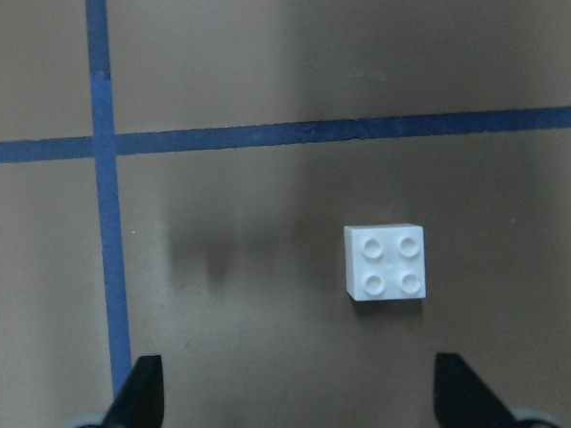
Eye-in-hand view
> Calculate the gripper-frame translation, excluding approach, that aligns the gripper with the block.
1.6 inches right and 1.1 inches up.
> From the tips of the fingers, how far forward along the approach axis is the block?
1.6 inches.
